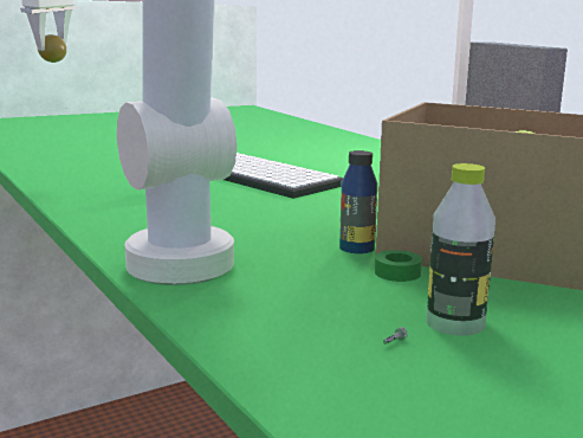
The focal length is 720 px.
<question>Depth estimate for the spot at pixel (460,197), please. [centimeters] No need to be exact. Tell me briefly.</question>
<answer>Close to 65 cm.</answer>
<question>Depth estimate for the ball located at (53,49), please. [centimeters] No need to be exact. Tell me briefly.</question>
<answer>Close to 115 cm.</answer>
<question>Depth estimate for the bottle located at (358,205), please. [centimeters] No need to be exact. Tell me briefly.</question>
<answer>Close to 88 cm.</answer>
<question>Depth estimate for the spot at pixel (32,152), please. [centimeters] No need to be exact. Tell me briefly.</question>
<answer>Close to 146 cm.</answer>
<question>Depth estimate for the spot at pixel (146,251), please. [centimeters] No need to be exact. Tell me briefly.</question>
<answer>Close to 79 cm.</answer>
